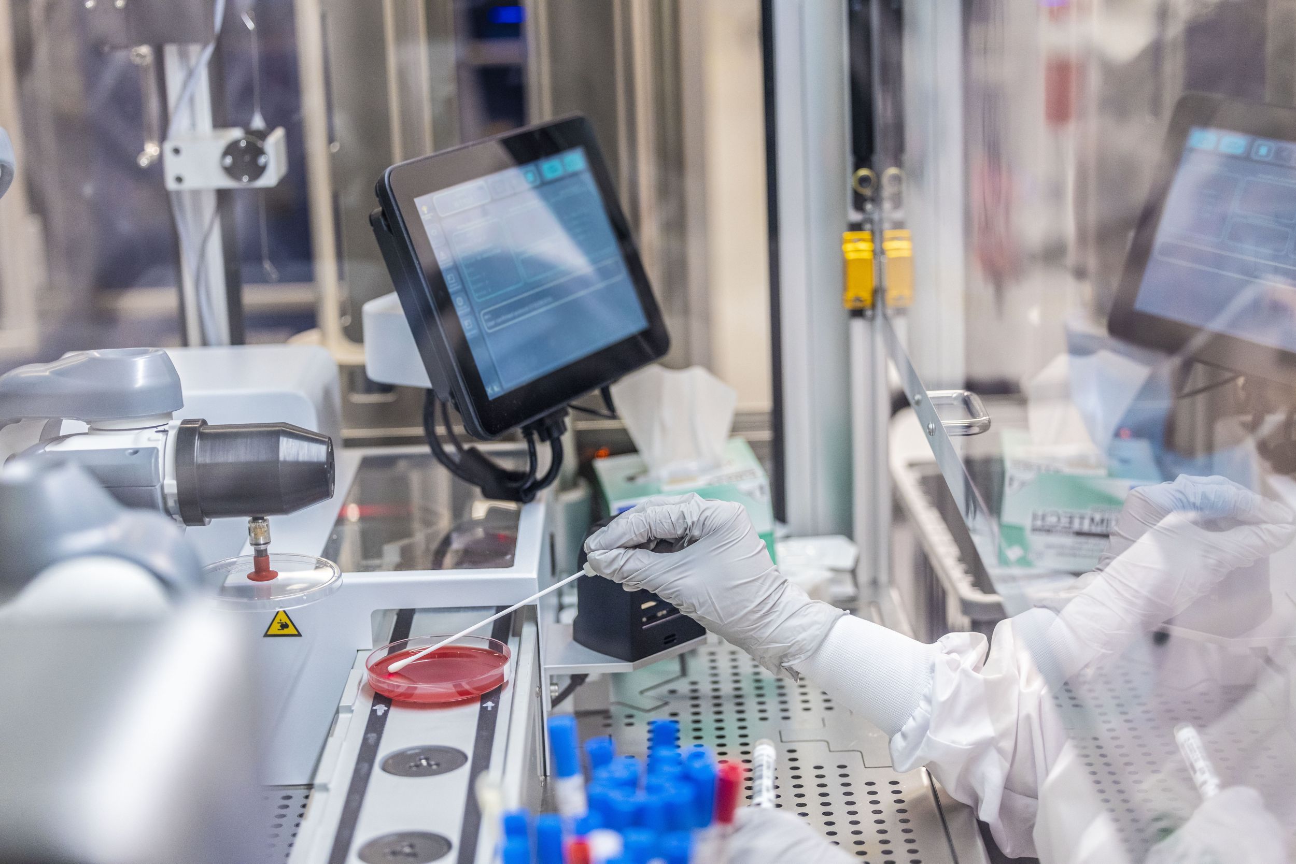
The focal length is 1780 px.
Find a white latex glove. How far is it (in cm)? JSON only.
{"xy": [714, 575], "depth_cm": 105.2}
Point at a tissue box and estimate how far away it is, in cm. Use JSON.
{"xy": [706, 485], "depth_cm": 130.4}
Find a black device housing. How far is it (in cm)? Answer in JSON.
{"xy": [439, 302], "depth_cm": 110.4}
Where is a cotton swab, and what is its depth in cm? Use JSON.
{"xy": [486, 621], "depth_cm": 102.0}
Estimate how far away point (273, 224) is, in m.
1.384
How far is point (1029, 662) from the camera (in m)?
1.017
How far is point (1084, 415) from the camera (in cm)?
122.2
